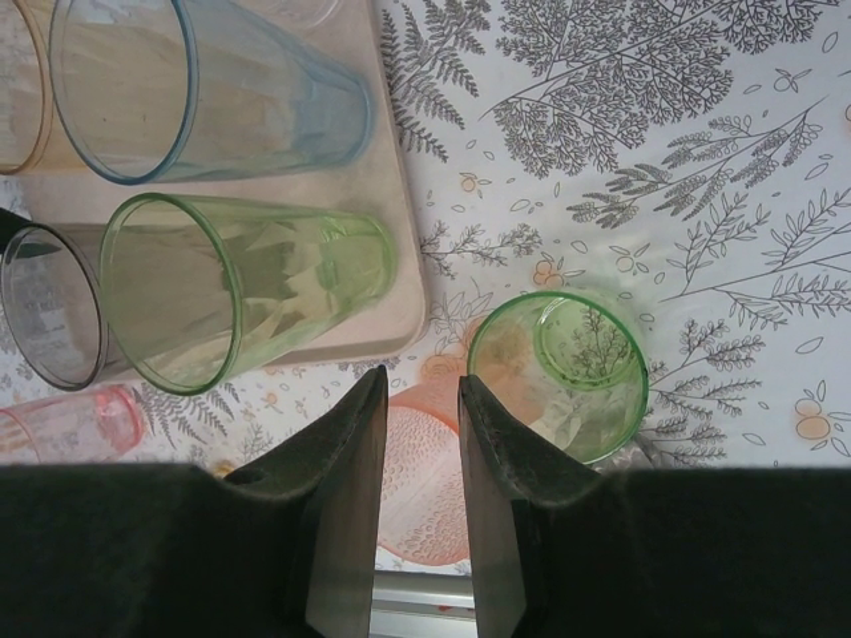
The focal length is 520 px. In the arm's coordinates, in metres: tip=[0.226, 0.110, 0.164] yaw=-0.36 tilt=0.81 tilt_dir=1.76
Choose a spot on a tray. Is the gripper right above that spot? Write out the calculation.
Tray: pixel (370, 186)
Spot straight below the gripper: (560, 303)
Error right in the image ≈ -0.118 m
Error up in the image ≈ 0.061 m
Image right, in the arm's axes = (cos(yaw), sin(yaw)) = (cos(-0.36), sin(-0.36)) = (0.936, -0.352)
Image up, in the arm's axes = (-sin(yaw), cos(yaw)) = (0.352, 0.936)
Move = error right · image right + error up · image up = -0.118 · (0.936, -0.352) + 0.061 · (0.352, 0.936) = (-0.089, 0.099) m
Target = tip + move = (0.226, 0.110) + (-0.089, 0.099) = (0.137, 0.209) m
Length of the move = √((-0.089)² + 0.099²) = 0.133 m
Lined up (within 0.02 m)? 0.133 ≥ 0.02, so no
